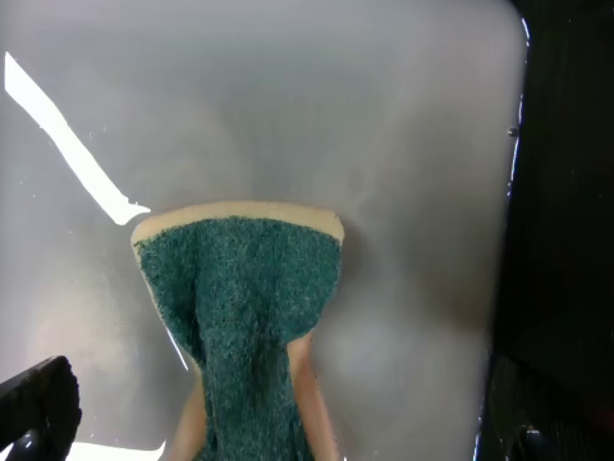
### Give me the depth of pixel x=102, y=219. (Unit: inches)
That's 4.8 in.

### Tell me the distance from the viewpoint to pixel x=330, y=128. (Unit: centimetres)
12.5 cm or so.

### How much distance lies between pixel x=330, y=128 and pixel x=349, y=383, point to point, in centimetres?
Looks like 7.9 cm.

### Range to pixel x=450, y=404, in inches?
Depth: 5.3 in.

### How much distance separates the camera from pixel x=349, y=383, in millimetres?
I'd say 131 mm.

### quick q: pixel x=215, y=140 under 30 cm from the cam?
Yes.

